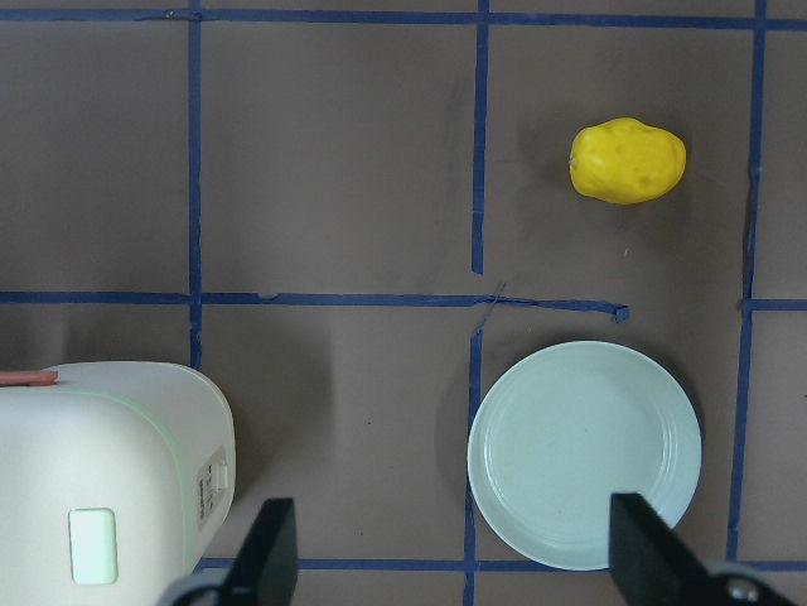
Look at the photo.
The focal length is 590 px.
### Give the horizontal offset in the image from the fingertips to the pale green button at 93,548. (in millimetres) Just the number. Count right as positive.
-190

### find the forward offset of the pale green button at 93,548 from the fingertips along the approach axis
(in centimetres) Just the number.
16.1

